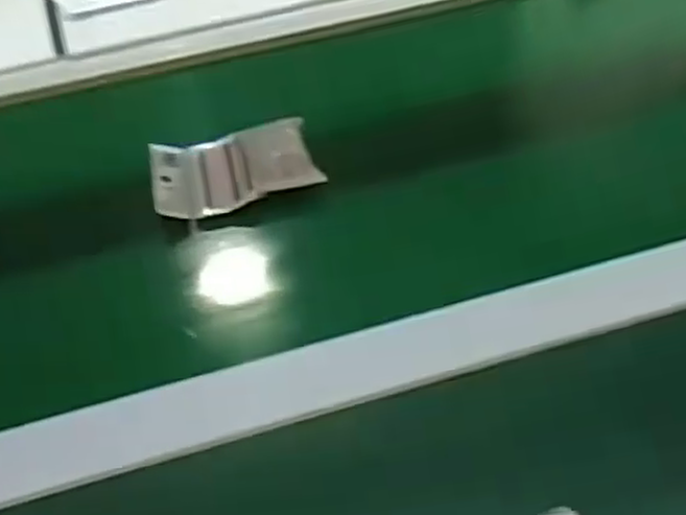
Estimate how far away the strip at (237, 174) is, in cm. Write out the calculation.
Edges: (151, 187), (311, 155)
Actual size ≈ 13.3 cm
Size in the image = √((311 - 151)² + (187 - 155)²) = 163 px
Focal length ≈ 810 px
Distance = focal length · actual size / size in the image = 810 · 13.3 / 163 = 66.1 cm
